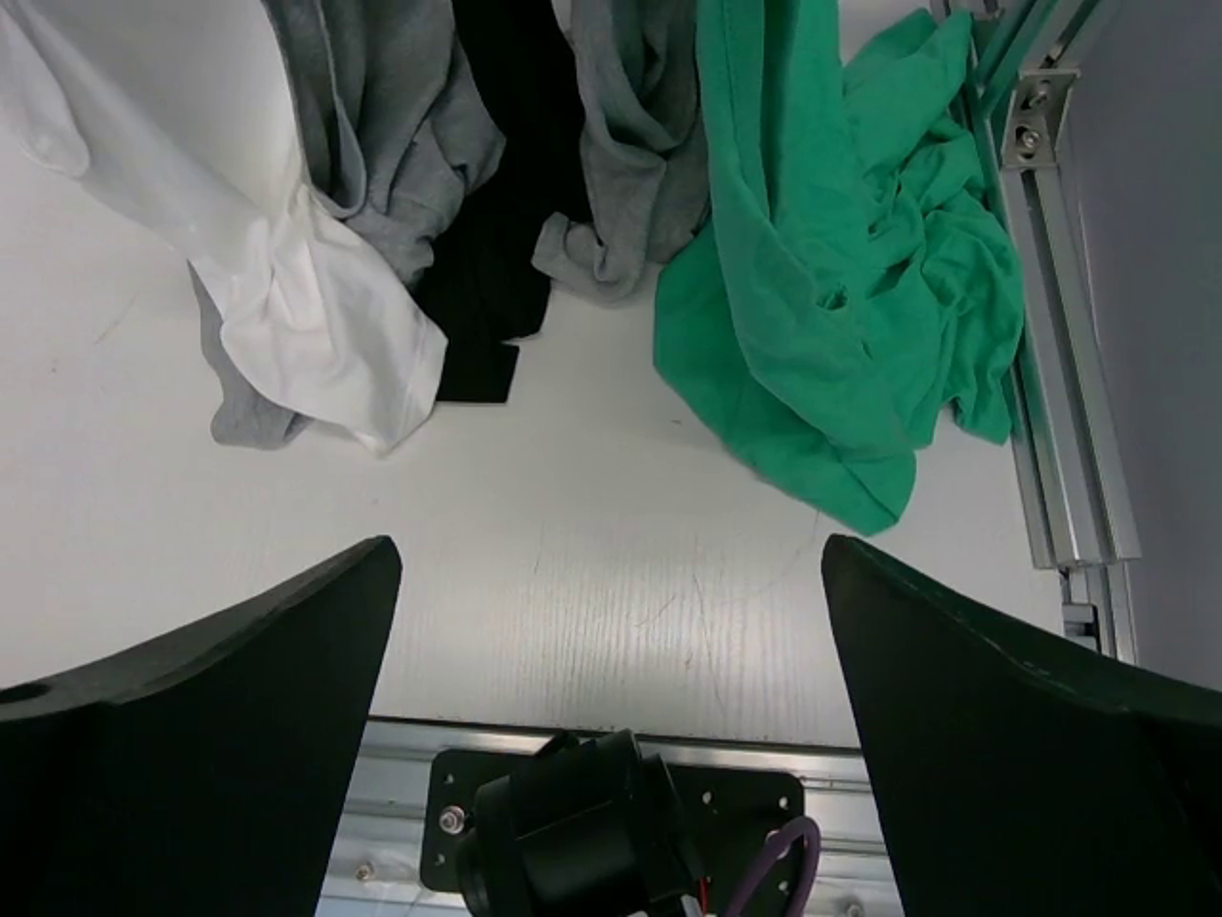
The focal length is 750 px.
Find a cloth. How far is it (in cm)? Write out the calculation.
Location: (860, 277)
Edges: (684, 250), (1021, 284)
Apparent size = √((1021 − 684)² + (284 − 250)²) = 339 px
Actual size ≈ 19.5 cm
Distance = focal length × actual size / apparent size = 750 × 19.5 / 339 = 43.1 cm
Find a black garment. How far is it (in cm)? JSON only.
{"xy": [482, 291], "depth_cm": 45.9}
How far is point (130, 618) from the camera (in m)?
0.44
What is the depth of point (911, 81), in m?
0.47
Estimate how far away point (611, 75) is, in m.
0.33
